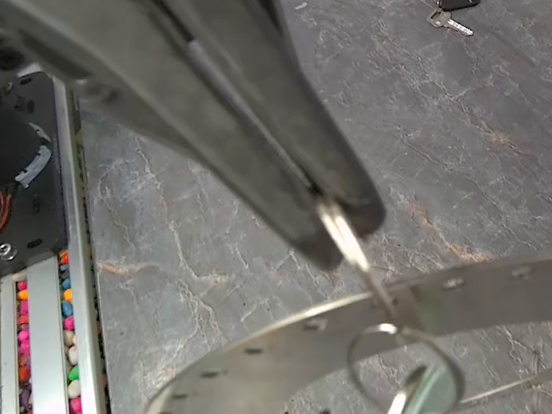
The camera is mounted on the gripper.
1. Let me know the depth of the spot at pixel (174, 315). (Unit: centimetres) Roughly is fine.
45
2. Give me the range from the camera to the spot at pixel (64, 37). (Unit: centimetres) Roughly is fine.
8
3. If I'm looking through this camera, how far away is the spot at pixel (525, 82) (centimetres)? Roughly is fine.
46
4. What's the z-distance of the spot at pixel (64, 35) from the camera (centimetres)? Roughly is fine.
8
